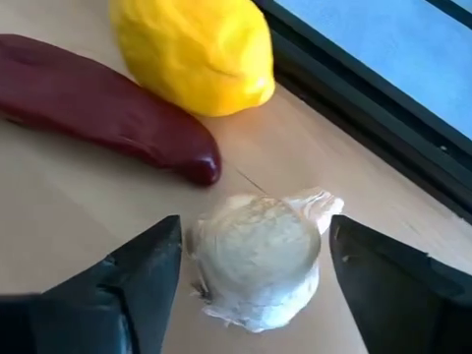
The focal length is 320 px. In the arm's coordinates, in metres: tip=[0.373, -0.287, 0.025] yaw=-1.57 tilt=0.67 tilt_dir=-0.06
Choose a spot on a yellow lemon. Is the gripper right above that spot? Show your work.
Yellow lemon: pixel (195, 49)
Going straight down, the gripper lands at: (247, 238)
Offset right in the image ≈ -0.021 m
Offset up in the image ≈ 0.055 m
Image right, in the arm's axes = (cos(yaw), sin(yaw)) = (cos(-1.57), sin(-1.57)) = (0.001, -1.000)
Image up, in the arm's axes = (-sin(yaw), cos(yaw)) = (1.000, 0.001)
Move = offset right × image right + offset up × image up = -0.021 × (0.001, -1.000) + 0.055 × (1.000, 0.001) = (0.055, 0.021) m
Goal = tip + move = (0.373, -0.287) + (0.055, 0.021) = (0.428, -0.266) m
Length of the move = √(0.055² + 0.021²) = 0.059 m
Lined up (within 0.02 m)? 0.059 ≥ 0.02, so no
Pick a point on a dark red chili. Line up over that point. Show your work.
Dark red chili: pixel (59, 93)
Going straight down, the gripper lands at: (247, 238)
Offset right in the image ≈ -0.068 m
Offset up in the image ≈ 0.045 m
Image right, in the arm's axes = (cos(yaw), sin(yaw)) = (cos(-1.57), sin(-1.57)) = (0.001, -1.000)
Image up, in the arm's axes = (-sin(yaw), cos(yaw)) = (1.000, 0.001)
Move = offset right × image right + offset up × image up = -0.068 × (0.001, -1.000) + 0.045 × (1.000, 0.001) = (0.045, 0.068) m
Goal = tip + move = (0.373, -0.287) + (0.045, 0.068) = (0.418, -0.219) m
Length of the move = √(0.045² + 0.068²) = 0.082 m
Lined up to begin with (within 0.02 m)? 0.082 ≥ 0.02, so no
